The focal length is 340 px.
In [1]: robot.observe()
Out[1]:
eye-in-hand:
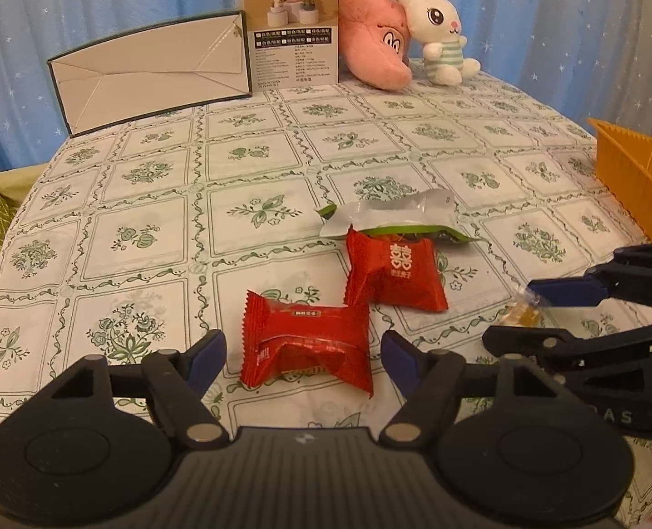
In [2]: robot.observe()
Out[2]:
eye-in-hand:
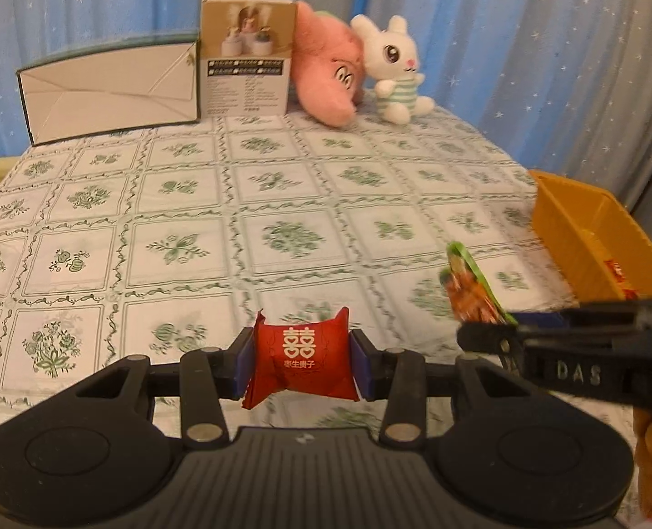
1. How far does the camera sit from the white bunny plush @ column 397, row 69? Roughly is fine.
0.46 meters
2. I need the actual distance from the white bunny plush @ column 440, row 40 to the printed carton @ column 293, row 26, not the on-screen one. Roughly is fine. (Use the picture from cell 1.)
0.23 meters
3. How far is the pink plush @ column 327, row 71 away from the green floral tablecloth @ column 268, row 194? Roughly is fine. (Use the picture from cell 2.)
0.26 meters
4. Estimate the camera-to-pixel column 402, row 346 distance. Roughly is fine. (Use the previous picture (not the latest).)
0.13 meters
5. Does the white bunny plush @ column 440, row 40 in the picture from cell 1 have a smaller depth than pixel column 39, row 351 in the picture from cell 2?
No
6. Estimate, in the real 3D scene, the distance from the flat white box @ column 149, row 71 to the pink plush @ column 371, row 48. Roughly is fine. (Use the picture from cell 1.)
0.31 meters
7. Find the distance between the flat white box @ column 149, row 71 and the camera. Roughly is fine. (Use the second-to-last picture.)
0.34 meters
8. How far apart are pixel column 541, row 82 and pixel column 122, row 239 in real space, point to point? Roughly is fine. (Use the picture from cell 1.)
1.01 meters
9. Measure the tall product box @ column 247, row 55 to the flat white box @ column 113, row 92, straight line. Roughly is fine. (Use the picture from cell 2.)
0.19 meters
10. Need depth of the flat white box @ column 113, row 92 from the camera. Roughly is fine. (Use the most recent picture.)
0.35 meters
